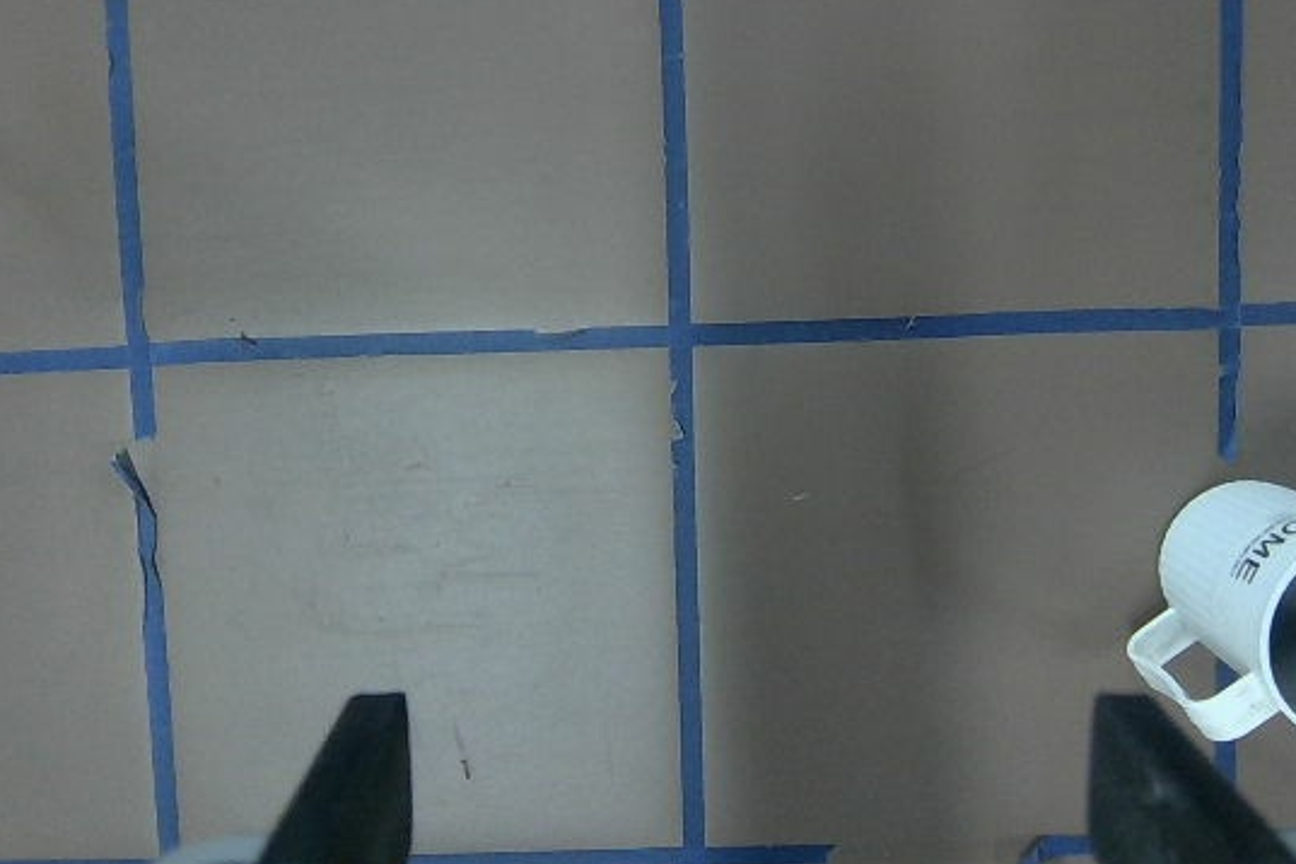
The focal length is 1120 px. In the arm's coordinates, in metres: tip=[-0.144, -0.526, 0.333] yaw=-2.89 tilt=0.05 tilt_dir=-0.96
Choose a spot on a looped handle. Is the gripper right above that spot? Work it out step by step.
Looped handle: pixel (1224, 715)
Going straight down, the gripper lands at: (697, 403)
Error right in the image ≈ 0.198 m
Error up in the image ≈ -0.111 m
Image right, in the arm's axes = (cos(yaw), sin(yaw)) = (cos(-2.89), sin(-2.89)) = (-0.969, -0.249)
Image up, in the arm's axes = (-sin(yaw), cos(yaw)) = (0.249, -0.969)
Move = error right × image right + error up × image up = 0.198 × (-0.969, -0.249) + (-0.111) × (0.249, -0.969) = (-0.220, 0.058) m
Target = tip + move = (-0.144, -0.526) + (-0.220, 0.058) = (-0.364, -0.468) m
Length of the move = √((-0.220)² + 0.058²) = 0.228 m
Lined up (within 0.02 m)? 0.228 ≥ 0.02, so no
